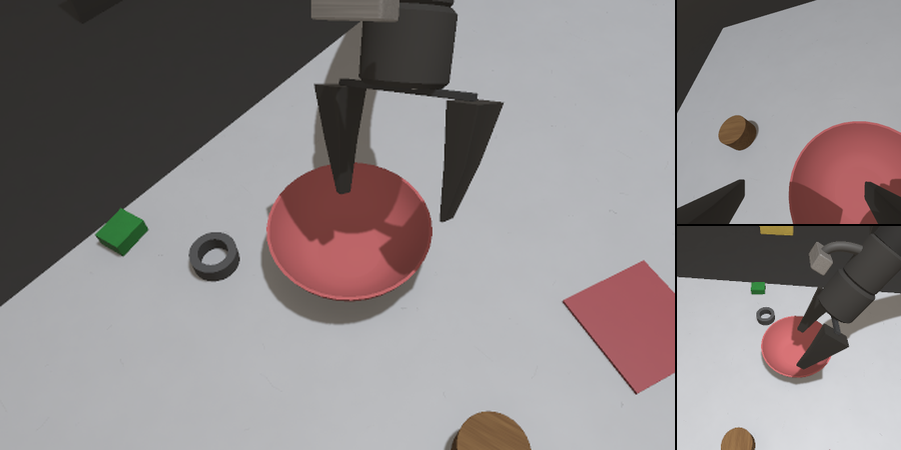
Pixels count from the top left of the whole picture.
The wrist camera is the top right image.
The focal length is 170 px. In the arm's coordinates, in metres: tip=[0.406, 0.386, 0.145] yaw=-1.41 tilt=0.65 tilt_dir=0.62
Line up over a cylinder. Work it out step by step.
Cylinder: pixel (737, 133)
Going straight down, the gripper lands at: (828, 198)
Error right in the image ~ -0.155 m
Error up in the image ~ 0.104 m
Image right, in the arm's axes = (cos(yaw), sin(yaw)) = (cos(-1.41), sin(-1.41)) = (0.160, -0.987)
Image up, in the arm's axes = (-sin(yaw), cos(yaw)) = (0.987, 0.160)
Move = error right * image right + error up * image up = -0.155 * (0.160, -0.987) + 0.104 * (0.987, 0.160) = (0.078, 0.170) m
New position = tip + move = (0.406, 0.386) + (0.078, 0.170) = (0.484, 0.556) m
Length of the move = sqrt(0.078**2 + 0.170**2) = 0.187 m
Lined up already (within 0.02 m)? 0.187 >= 0.02, so no
